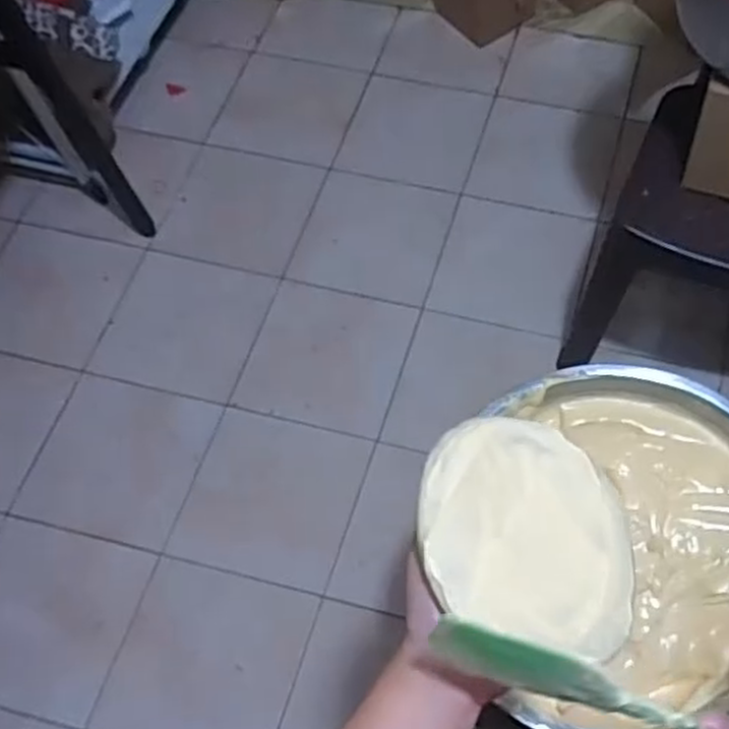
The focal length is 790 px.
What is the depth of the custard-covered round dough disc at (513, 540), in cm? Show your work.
Endpoints: (525, 419), (525, 641)
True span ≈ 12.6 cm
Span in the image = 641 - 419 = 222 px
Distance = focal length * true span / span in the image = 790 * 12.6 / 222 = 44.8 cm
